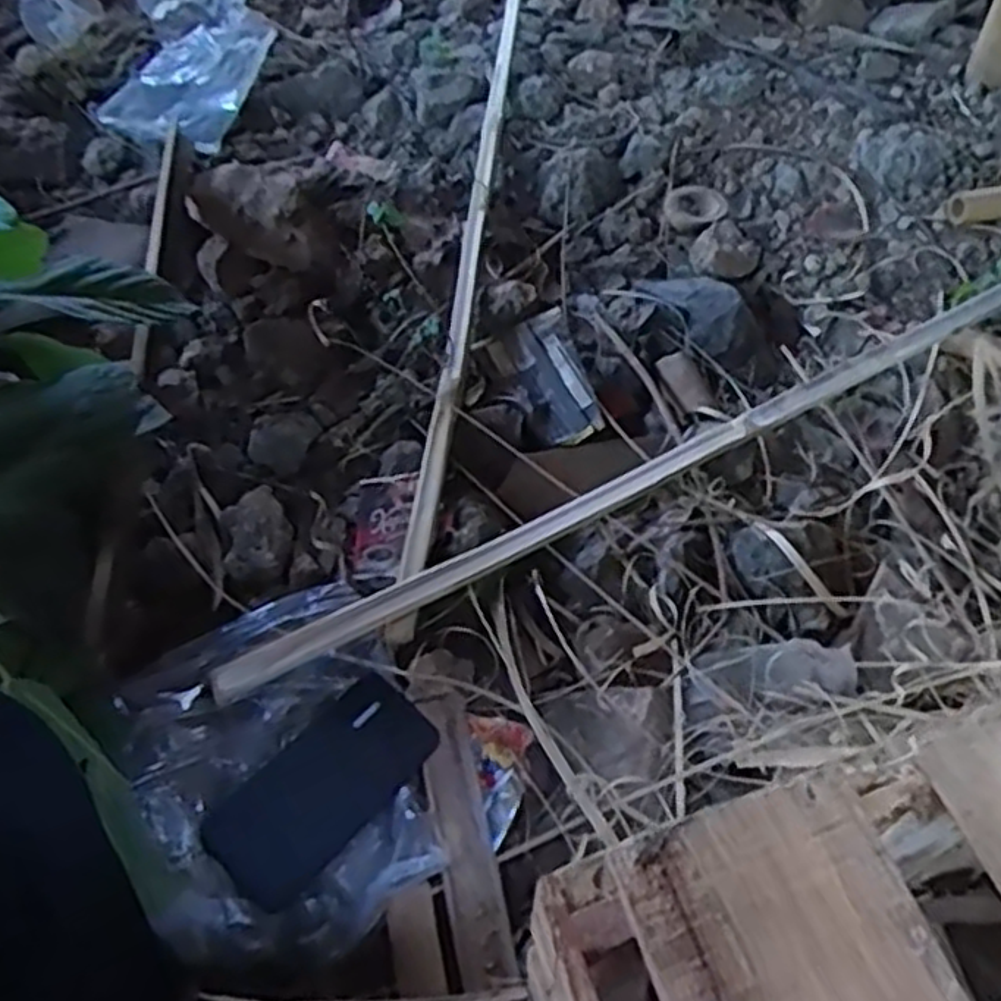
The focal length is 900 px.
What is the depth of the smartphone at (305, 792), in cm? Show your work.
Edge pixels: (230, 876), (417, 707)
Physical size across the view ≈ 17.6 cm
Apparent size = √((417 − 230)² + (876 − 707)²) = 252 px
Distance from the camera = focal length × physical size / apparent size = 900 × 17.6 / 252 = 62.9 cm
